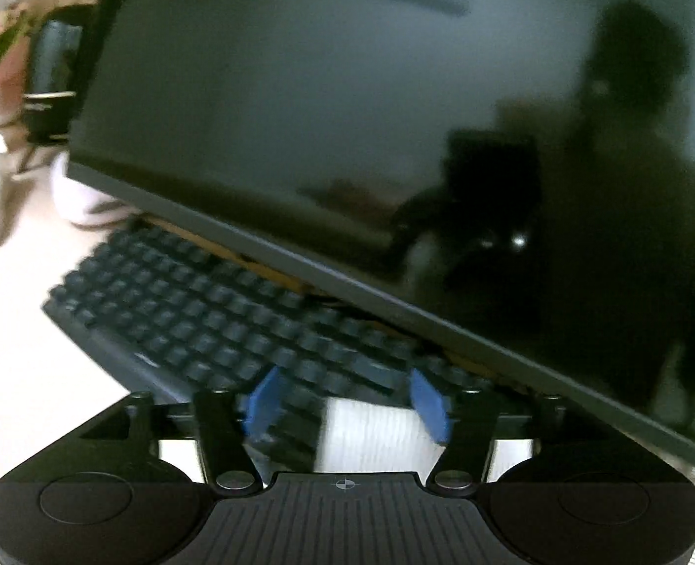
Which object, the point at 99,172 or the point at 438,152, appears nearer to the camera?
the point at 438,152

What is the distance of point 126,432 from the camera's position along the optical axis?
7.5 centimetres

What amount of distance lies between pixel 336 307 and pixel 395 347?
0.049 m

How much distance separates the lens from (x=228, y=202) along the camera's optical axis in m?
0.222

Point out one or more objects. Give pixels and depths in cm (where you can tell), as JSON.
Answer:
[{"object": "keyboard", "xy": [224, 323], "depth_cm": 23.0}, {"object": "dark monitor", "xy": [392, 130], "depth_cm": 17.2}, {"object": "striped sleeve", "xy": [367, 431]}]

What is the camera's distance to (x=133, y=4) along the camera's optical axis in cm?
20.0

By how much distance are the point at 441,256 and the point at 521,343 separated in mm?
66

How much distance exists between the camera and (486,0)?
13.3 cm

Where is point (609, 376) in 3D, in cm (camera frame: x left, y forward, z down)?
(-15.2, 16.8, 5.4)

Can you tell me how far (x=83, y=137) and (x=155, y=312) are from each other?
0.198 metres

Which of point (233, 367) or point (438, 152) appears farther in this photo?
point (233, 367)

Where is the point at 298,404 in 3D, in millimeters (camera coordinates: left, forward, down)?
(28, 199, 69)

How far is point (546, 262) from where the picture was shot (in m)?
0.166

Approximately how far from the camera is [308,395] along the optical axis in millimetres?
204

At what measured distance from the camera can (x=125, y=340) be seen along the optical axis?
0.209 metres

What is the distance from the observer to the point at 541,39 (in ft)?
0.428

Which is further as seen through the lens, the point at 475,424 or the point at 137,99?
the point at 137,99

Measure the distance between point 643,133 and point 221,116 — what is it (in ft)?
0.787
